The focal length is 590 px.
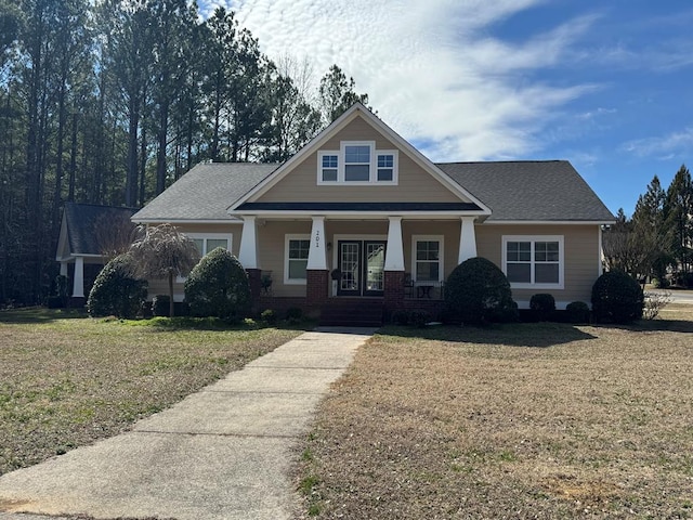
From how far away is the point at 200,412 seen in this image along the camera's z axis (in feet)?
23.2

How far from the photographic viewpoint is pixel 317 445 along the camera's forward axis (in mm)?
5695

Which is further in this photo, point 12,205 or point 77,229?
point 12,205

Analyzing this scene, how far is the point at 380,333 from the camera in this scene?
15.4 m

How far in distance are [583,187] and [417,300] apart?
8.05 m

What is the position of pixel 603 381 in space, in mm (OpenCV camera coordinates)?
(3958, 1875, 9078)

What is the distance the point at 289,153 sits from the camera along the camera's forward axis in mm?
40281

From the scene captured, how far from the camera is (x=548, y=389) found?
848 cm

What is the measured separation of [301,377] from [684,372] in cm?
648

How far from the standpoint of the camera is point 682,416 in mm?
6930

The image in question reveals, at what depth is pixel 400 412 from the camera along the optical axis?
7.02 metres

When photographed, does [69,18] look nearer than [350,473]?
No

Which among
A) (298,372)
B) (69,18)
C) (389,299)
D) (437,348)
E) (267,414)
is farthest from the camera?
(69,18)

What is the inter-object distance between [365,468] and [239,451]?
4.21 ft

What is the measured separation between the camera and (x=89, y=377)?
903 cm

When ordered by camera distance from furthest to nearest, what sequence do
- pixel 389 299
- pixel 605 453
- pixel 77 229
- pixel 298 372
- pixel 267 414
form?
pixel 77 229
pixel 389 299
pixel 298 372
pixel 267 414
pixel 605 453

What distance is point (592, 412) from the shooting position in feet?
23.5

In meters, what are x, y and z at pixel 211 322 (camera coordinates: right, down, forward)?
(-3.87, 1.79, 16.92)

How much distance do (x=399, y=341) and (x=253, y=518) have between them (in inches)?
385

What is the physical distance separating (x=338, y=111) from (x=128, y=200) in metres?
14.9

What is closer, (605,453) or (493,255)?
(605,453)

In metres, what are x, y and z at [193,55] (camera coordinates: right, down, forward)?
(-9.71, -12.93, 37.38)

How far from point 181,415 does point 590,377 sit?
638 cm
